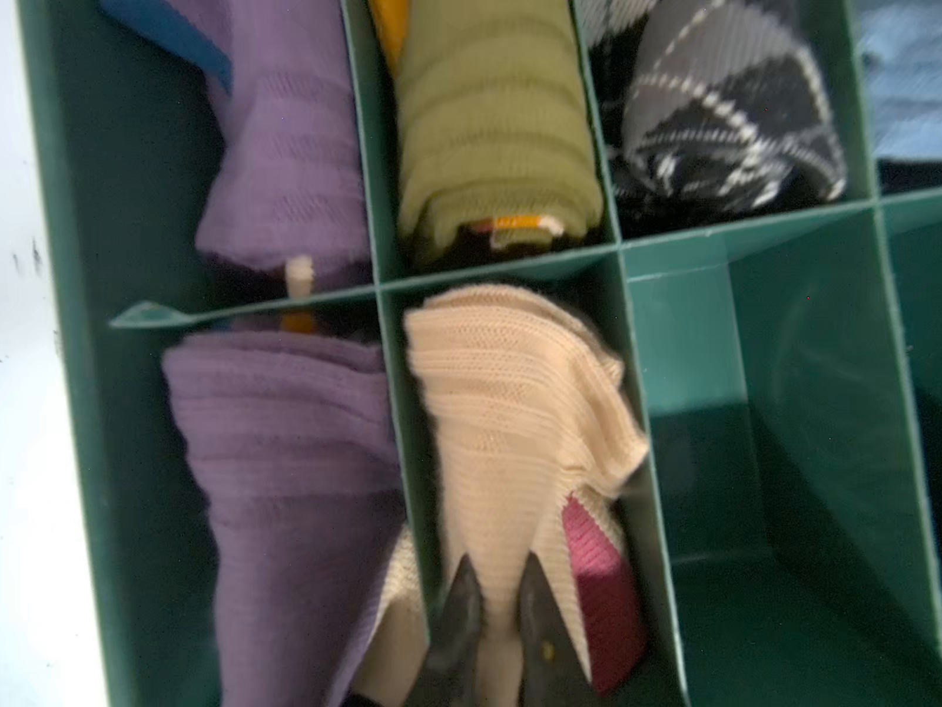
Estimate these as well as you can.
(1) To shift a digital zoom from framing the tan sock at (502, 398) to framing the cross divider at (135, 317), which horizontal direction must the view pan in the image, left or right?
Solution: Left.
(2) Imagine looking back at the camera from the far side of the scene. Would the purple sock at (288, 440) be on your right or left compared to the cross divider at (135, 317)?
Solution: Left.
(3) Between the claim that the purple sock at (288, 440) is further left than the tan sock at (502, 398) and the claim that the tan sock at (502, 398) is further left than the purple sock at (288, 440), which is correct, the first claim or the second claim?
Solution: The first claim.
